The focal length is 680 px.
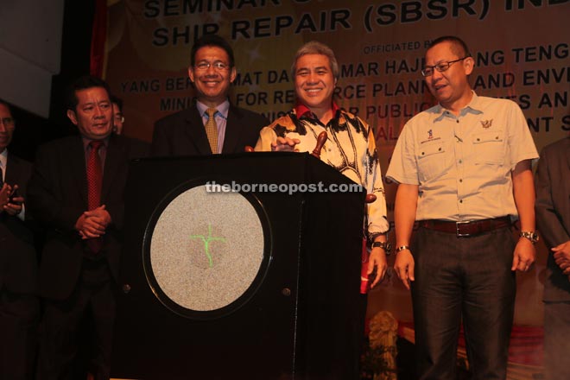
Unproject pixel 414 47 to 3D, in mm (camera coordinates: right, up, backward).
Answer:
(984, 1082, -5152)

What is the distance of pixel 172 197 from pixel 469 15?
14.0ft

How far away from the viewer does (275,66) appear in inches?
220

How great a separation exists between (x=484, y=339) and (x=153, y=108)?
13.1 ft

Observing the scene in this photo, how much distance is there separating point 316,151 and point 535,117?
3.67 m

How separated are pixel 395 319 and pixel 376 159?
2.41m

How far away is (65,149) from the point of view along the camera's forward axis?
3342 millimetres

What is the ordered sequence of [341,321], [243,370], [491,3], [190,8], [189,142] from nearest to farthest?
1. [243,370]
2. [341,321]
3. [189,142]
4. [491,3]
5. [190,8]

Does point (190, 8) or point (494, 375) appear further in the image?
point (190, 8)

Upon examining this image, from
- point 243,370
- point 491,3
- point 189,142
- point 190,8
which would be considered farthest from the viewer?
point 190,8

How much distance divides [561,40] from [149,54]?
133 inches

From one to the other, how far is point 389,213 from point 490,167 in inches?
87.0

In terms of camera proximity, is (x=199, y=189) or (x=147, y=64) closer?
(x=199, y=189)

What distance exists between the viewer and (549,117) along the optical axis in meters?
4.74

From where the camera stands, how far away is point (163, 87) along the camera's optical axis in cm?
593

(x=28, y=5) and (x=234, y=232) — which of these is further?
(x=28, y=5)

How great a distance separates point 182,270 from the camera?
125 centimetres

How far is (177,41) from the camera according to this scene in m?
5.93

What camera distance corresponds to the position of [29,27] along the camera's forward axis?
571 centimetres

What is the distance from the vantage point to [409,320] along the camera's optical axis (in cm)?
489

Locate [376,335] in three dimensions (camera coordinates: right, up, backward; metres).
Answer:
(0.64, -1.01, -4.70)

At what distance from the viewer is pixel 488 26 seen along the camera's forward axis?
196 inches

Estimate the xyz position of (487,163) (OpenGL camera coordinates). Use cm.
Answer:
(87, 11, -290)
